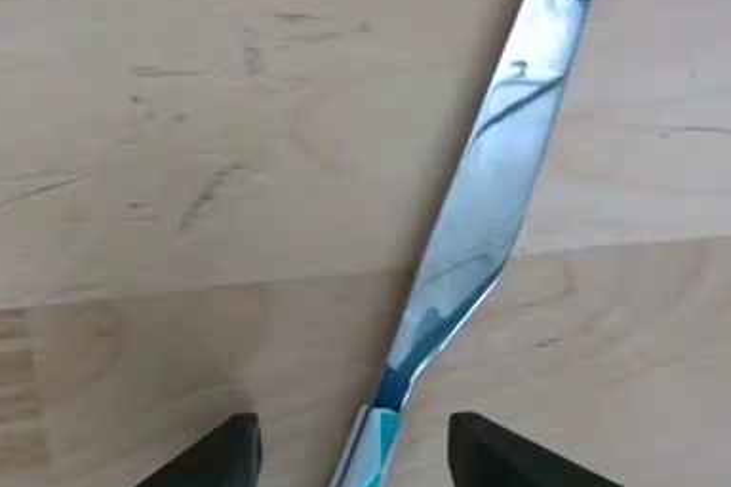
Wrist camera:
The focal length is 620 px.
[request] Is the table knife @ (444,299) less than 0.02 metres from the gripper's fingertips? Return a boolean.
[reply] False
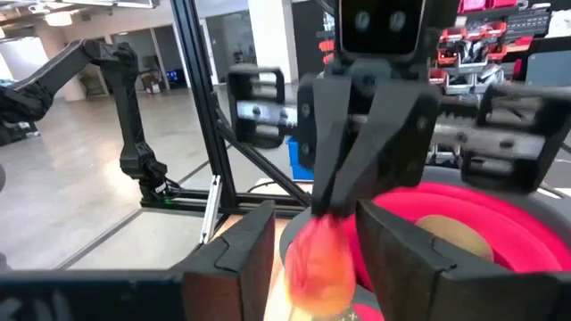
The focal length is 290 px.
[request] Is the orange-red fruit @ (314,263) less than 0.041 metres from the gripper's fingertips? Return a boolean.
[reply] True
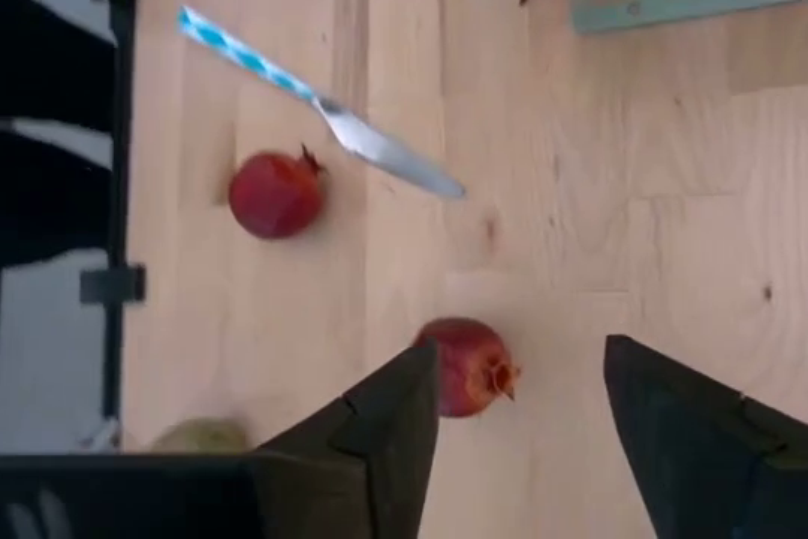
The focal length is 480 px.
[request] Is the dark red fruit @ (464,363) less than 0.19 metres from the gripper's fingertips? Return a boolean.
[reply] True
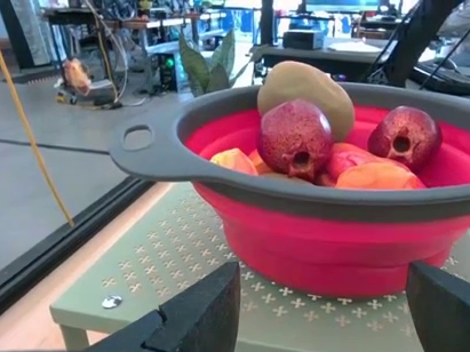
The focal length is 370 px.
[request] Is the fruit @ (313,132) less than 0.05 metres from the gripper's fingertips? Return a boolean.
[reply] False
